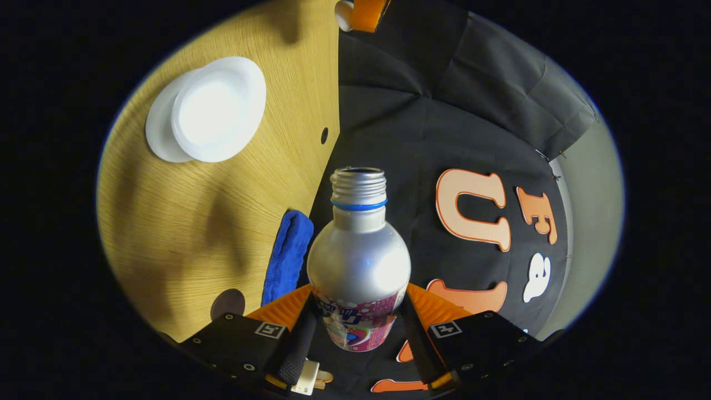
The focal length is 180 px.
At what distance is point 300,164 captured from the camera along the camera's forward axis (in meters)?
0.383

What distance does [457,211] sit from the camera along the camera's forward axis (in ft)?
1.500

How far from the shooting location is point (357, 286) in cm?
8.1

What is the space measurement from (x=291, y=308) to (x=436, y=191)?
502 mm

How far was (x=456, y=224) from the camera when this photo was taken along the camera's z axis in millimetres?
441

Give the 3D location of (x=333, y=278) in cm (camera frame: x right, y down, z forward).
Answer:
(-1.2, 4.3, 8.4)

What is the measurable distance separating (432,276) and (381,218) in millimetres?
397

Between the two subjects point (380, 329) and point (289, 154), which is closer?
point (380, 329)

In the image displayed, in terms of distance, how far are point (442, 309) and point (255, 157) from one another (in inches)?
11.14

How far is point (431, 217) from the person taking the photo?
46.1 cm

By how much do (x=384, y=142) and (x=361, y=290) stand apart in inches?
23.35

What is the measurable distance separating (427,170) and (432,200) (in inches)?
4.66

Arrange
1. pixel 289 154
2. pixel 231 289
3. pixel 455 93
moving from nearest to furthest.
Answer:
pixel 231 289, pixel 289 154, pixel 455 93

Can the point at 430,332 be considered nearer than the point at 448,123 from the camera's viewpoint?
Yes

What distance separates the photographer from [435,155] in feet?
1.794

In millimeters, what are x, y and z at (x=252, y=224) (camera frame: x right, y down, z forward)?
(-161, 34, 238)

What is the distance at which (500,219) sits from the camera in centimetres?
43.5

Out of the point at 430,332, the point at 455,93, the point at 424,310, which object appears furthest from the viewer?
the point at 455,93

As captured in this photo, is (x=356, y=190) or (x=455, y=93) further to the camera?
(x=455, y=93)

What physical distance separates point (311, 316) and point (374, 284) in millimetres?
60

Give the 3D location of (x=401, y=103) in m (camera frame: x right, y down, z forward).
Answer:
(0.183, -0.474, 0.604)

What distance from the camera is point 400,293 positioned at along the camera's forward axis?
94mm

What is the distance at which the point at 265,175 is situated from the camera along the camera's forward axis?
0.833ft
